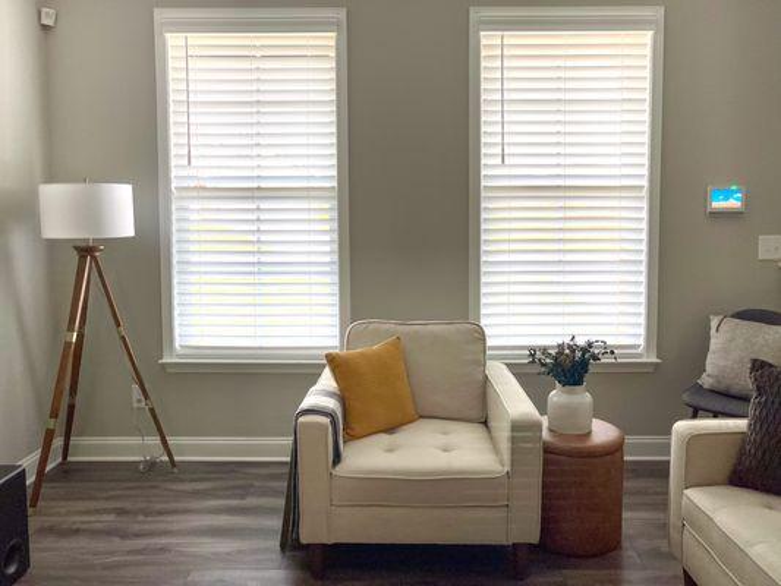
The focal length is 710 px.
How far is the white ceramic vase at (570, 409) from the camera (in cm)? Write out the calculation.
Edges: (570, 386), (570, 435)
Actual size ≈ 20.7 cm
Size in pixels = 435 − 386 = 49 px
Distance = focal length × actual size ÷ size in pixels = 710 × 20.7 ÷ 49 = 299.9 cm
